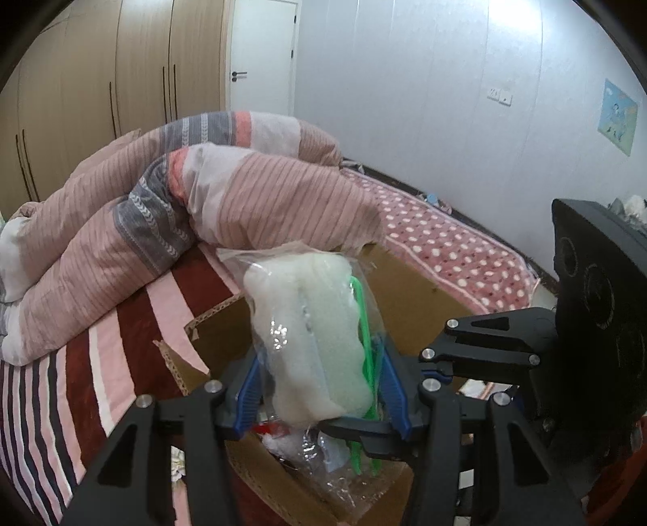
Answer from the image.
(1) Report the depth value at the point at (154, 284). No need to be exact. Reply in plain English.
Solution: The camera is separated from the point at (154, 284) by 38 centimeters.
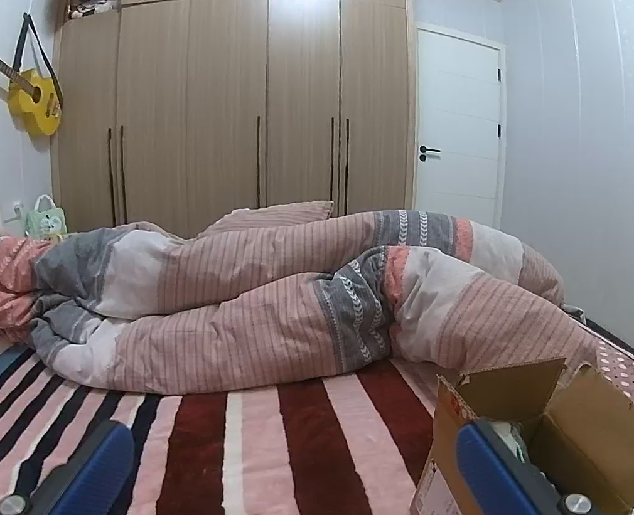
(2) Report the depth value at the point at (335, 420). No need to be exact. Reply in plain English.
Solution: The camera is separated from the point at (335, 420) by 49 centimeters.
